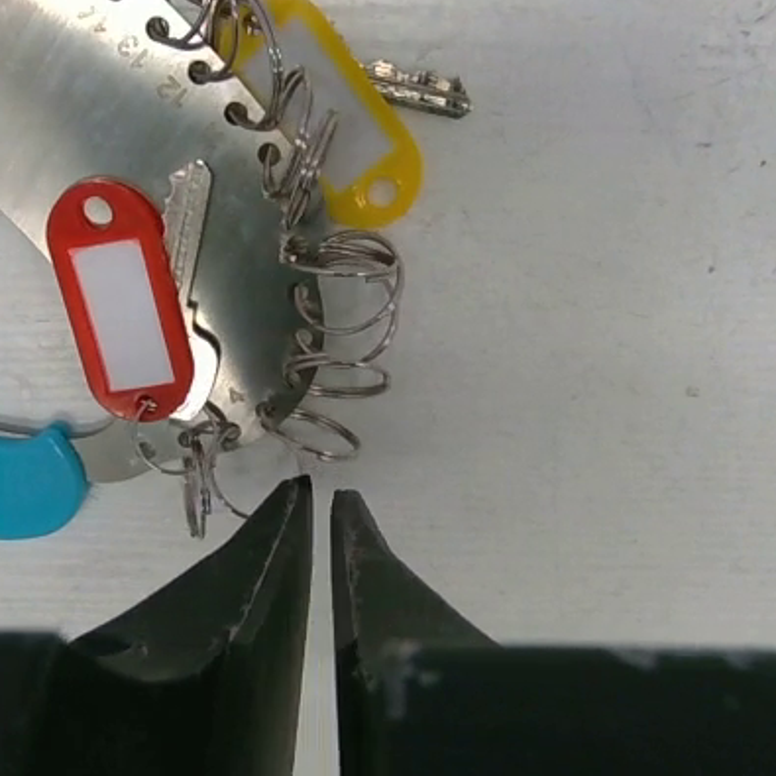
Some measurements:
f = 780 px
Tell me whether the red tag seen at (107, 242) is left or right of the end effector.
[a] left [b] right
a

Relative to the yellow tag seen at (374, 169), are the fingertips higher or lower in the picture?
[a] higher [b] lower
b

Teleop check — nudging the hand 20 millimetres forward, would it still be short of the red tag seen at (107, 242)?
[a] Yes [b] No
a

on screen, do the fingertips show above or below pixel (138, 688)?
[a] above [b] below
a

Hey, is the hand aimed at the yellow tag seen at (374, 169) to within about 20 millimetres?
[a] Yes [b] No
b

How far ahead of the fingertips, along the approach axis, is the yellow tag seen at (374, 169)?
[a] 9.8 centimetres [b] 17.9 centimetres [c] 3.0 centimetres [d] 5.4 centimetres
d

